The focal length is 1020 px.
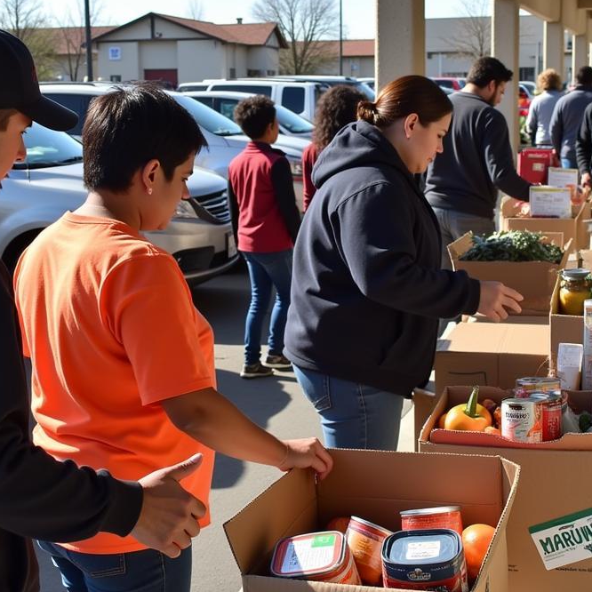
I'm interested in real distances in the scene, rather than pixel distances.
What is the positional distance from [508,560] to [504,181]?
172 inches

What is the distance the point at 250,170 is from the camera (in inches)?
270

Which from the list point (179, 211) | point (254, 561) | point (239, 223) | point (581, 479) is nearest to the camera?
point (254, 561)

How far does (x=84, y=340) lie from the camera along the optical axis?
2146 mm

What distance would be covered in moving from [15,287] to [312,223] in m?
1.10

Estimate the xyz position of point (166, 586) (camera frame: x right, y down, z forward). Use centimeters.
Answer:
(-29, 66, 231)

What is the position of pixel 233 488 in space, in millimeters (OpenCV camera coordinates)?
(-315, 964, 5122)

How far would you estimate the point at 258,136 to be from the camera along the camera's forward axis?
685 cm

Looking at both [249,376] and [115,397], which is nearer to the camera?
[115,397]

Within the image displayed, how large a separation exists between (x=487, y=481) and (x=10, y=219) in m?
6.01

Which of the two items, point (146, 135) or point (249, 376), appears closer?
point (146, 135)

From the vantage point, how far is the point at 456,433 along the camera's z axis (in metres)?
2.51

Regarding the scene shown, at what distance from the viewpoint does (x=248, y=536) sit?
195cm

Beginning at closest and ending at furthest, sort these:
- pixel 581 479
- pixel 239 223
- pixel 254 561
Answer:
pixel 254 561 → pixel 581 479 → pixel 239 223

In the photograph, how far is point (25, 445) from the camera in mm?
1636

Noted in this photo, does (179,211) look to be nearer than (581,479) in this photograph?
No

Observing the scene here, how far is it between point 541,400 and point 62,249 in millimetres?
1187

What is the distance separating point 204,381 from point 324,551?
438mm

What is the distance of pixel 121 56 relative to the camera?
62.4 meters

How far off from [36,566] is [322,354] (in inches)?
57.9

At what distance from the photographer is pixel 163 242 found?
8107 mm

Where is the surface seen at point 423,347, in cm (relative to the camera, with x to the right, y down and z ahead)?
(41, 17, 334)

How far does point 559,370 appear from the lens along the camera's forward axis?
3.22 meters
